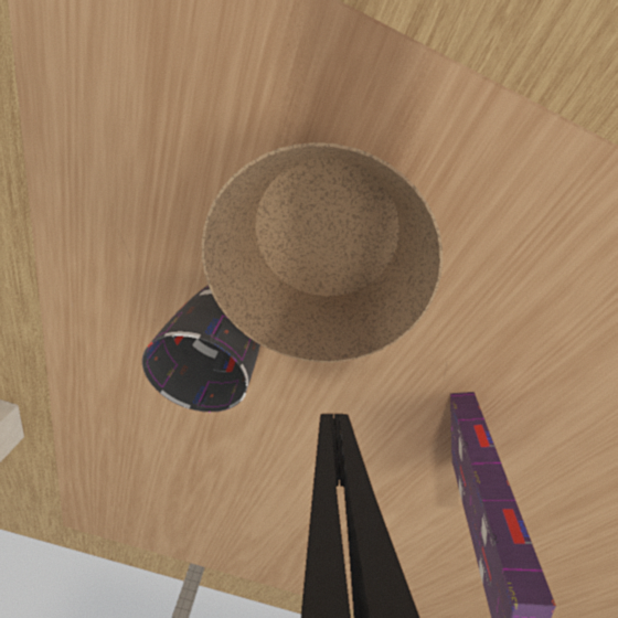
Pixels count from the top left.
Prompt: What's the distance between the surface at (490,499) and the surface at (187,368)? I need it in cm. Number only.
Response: 30.5

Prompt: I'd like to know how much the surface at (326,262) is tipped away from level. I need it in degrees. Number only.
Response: 0

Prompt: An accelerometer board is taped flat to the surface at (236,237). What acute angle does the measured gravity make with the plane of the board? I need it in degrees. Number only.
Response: 15

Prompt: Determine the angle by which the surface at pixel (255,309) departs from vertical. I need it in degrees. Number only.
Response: 14

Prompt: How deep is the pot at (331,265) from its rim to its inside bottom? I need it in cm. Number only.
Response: 7.5

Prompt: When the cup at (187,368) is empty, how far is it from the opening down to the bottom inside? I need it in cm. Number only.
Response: 10.5

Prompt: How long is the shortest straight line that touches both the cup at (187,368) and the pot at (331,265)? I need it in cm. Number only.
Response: 0.5

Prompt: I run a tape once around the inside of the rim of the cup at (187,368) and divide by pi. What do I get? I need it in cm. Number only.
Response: 8.8

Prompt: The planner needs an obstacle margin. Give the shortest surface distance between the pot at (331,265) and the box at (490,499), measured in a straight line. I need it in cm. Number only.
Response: 16.4

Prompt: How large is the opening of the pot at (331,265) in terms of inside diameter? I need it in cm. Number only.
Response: 16.6

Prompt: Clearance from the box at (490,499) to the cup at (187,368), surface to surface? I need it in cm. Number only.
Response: 23.0

